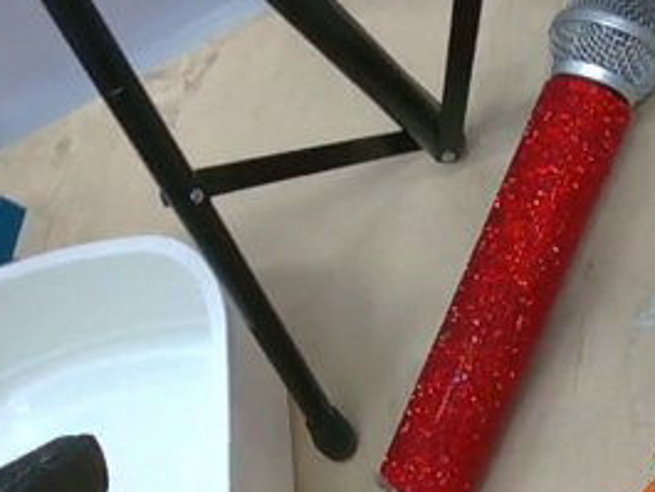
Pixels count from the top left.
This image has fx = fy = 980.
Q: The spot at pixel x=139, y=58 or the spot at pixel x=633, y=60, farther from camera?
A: The spot at pixel x=139, y=58
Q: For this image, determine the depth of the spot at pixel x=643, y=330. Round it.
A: 38 centimetres
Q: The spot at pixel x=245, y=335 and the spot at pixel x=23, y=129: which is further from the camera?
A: The spot at pixel x=23, y=129
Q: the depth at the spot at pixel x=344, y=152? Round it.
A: 41 centimetres
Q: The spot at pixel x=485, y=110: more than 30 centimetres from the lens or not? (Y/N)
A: Y
